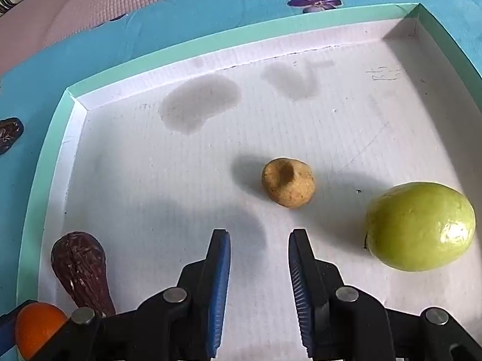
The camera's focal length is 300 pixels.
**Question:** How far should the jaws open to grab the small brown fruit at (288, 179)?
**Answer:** 2.6 centimetres

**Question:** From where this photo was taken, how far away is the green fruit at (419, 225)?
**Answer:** 10.0 centimetres

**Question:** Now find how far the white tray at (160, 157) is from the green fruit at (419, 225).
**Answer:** 15.5 centimetres

